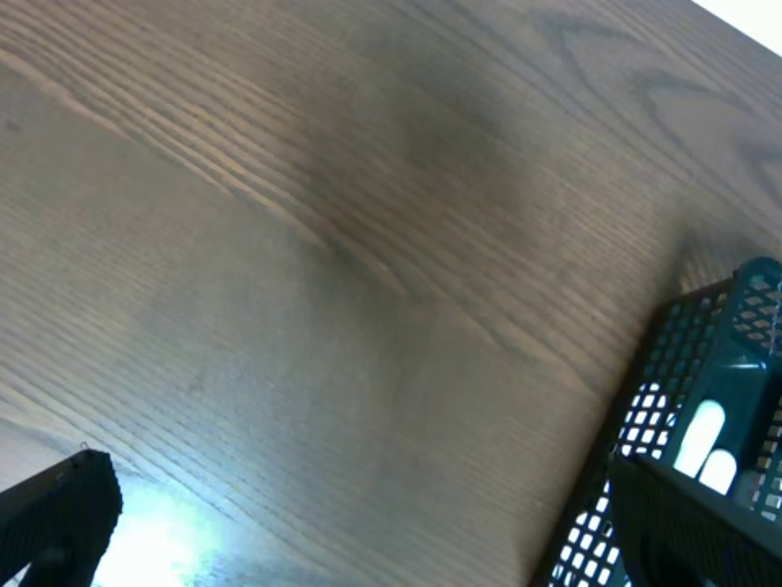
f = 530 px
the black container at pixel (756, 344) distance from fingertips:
0.414 m
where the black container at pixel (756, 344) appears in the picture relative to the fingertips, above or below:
above
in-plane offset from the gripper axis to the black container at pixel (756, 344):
right by 0.294 m / down by 0.131 m
